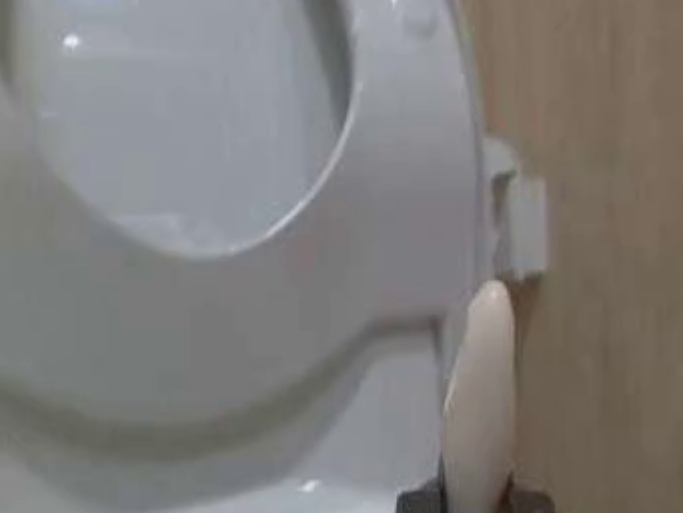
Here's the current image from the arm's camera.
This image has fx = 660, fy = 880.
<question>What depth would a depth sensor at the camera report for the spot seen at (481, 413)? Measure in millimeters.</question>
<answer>173 millimetres</answer>
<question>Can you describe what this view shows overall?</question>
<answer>A white toilet with its seat fills most of the view, seen close up and slightly blurry. To the right is a light brown, wood-like surface, with a small white fitting beside the seat. A pale, rounded, elongated piece pokes up from the bottom edge, with dark parts at its base.</answer>
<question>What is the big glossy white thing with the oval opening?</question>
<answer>A toilet seat</answer>
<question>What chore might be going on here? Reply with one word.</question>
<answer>Cleaning</answer>
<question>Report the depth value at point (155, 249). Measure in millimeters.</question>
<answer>345 millimetres</answer>
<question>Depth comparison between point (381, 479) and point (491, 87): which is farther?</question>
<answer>Point (491, 87)</answer>
